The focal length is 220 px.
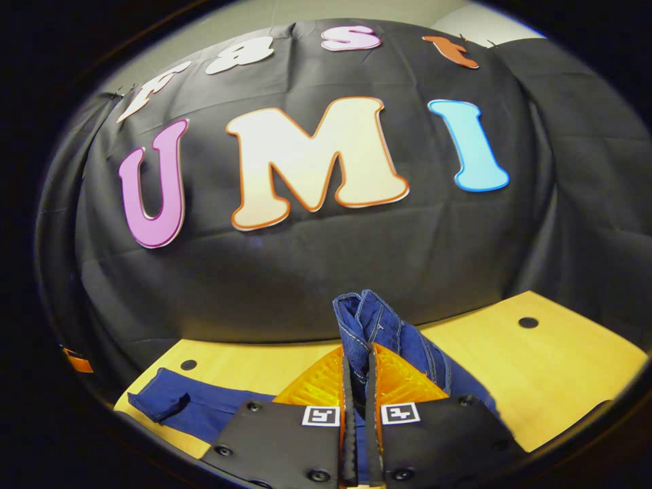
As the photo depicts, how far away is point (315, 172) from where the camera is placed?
1.322ft

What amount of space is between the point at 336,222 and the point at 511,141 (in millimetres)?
584

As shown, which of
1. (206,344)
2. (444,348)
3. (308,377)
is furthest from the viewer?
(206,344)

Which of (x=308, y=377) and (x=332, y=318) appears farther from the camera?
(x=332, y=318)

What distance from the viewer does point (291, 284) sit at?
0.444 meters

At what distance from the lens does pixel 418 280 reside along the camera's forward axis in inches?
17.25

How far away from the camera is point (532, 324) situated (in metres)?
0.298

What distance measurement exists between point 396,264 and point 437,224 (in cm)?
13.4

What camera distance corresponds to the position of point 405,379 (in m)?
0.079

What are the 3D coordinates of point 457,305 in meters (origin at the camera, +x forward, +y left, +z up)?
(0.451, -0.328, -0.176)

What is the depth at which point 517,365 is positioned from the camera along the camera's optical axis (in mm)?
215

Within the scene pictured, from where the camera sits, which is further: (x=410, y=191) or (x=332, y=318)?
(x=332, y=318)

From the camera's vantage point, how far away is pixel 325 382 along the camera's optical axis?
85 millimetres

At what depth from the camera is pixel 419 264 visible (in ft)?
1.414

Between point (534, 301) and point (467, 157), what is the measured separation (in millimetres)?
503

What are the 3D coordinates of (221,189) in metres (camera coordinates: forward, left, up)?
(0.402, 0.224, 0.130)

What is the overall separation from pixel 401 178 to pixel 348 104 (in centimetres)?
23.7

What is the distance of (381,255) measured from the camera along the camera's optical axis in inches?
16.90

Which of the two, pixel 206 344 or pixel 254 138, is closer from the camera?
pixel 254 138

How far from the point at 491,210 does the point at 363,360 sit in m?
0.509

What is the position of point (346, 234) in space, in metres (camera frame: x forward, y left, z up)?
(0.422, -0.039, 0.022)

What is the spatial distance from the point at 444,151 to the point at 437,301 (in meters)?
0.407

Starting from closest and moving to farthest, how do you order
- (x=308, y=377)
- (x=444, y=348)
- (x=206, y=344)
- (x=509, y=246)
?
(x=308, y=377) → (x=444, y=348) → (x=509, y=246) → (x=206, y=344)
